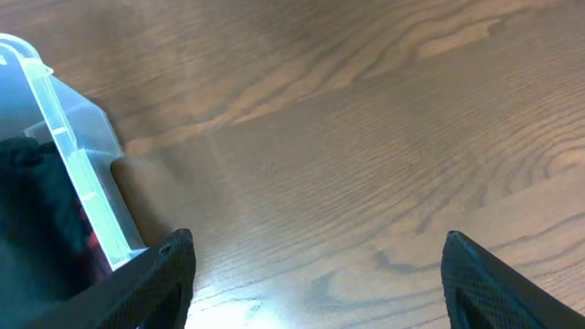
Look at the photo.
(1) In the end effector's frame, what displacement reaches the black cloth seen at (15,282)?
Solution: left: 21 centimeters, down: 13 centimeters and forward: 11 centimeters
